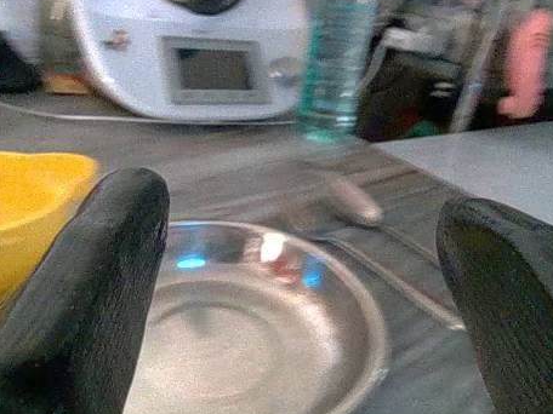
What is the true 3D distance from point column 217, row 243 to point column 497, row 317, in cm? 23.4 centimetres
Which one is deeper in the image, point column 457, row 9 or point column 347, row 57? point column 457, row 9
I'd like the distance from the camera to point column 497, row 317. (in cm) 8.0 centimetres
